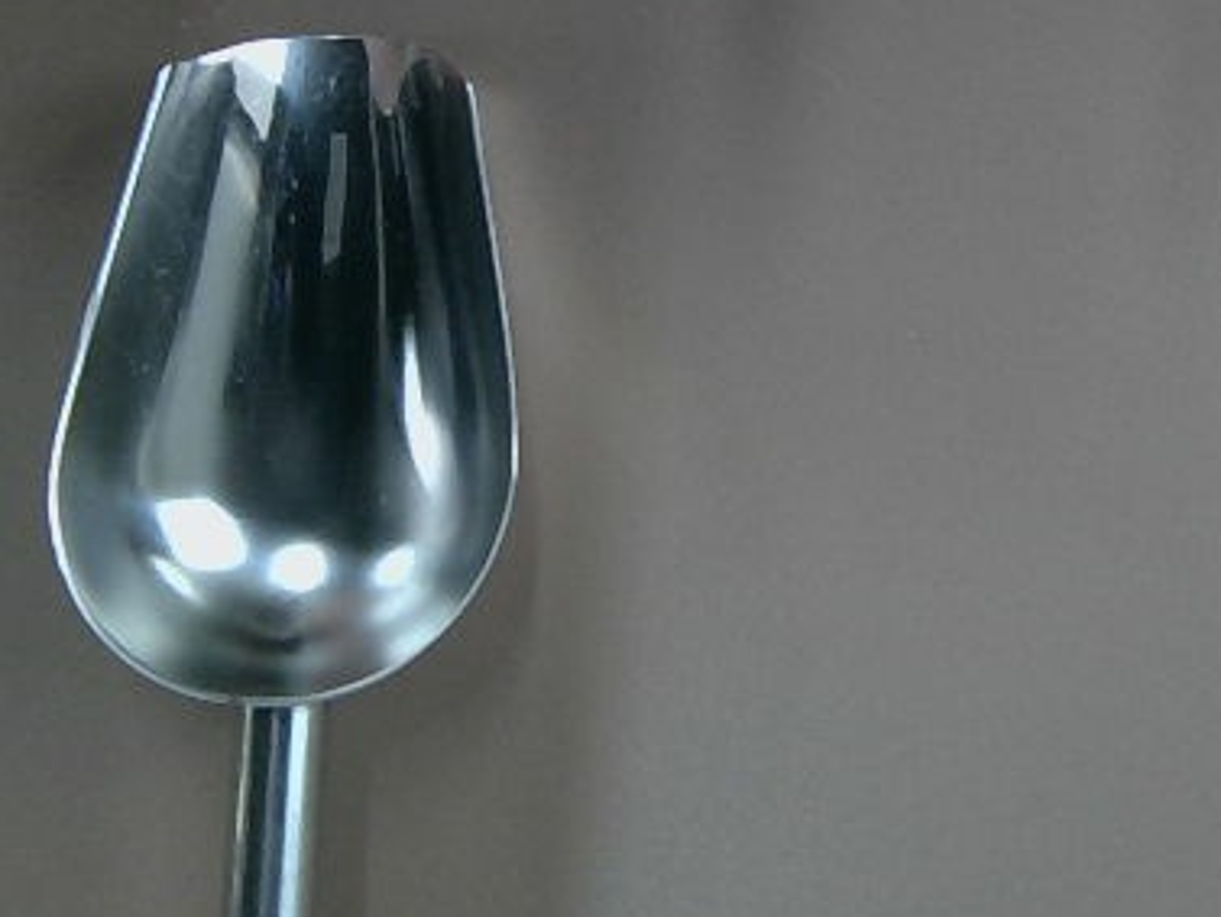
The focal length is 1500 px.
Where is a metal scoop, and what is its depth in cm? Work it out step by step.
Position in the image: (286, 419)
Edges: (51, 500), (466, 600)
Apparent size = √((466 - 51)² + (600 - 500)²) = 427 px
Physical size ≈ 9.0 cm
Depth = focal length × physical size / apparent size = 1500 × 9.0 / 427 = 31.6 cm
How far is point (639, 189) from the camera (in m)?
0.356
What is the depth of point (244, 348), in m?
0.328
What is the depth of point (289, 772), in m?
0.323
